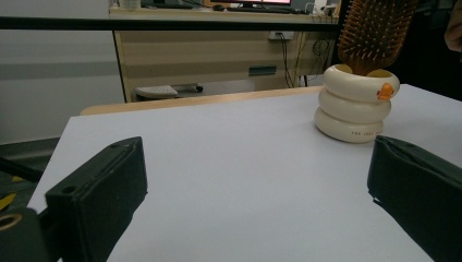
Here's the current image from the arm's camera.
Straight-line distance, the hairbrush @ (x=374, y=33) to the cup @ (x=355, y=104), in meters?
It's about 0.103 meters.
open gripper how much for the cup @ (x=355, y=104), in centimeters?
Probably around 9.8 centimeters.
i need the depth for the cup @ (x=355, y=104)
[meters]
0.327 meters.
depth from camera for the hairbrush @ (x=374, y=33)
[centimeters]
That's 32.9 centimeters.
